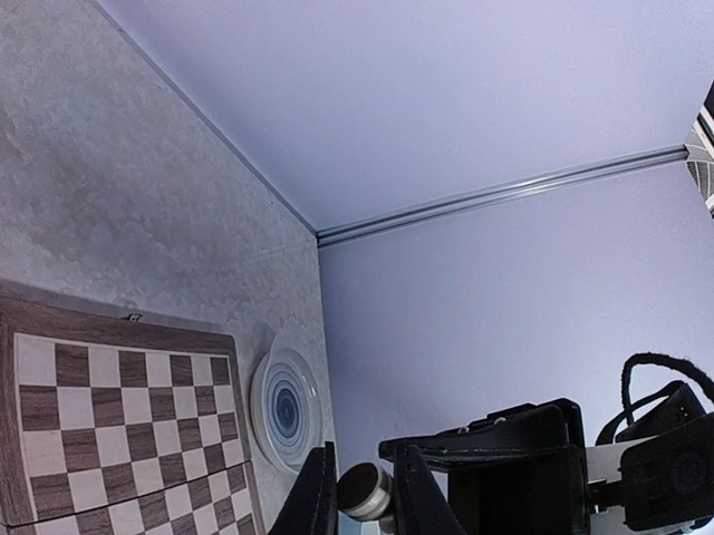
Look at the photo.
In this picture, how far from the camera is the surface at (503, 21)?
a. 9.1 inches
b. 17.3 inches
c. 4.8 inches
b.
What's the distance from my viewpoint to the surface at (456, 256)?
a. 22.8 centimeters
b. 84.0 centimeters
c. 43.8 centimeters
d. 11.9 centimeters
b.
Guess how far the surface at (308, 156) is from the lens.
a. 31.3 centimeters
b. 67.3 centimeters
b.
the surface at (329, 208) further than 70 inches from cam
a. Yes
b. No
b.
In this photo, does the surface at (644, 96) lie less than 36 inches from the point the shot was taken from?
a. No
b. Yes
b.
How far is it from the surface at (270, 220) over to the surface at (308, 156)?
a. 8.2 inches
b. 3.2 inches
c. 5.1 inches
c.
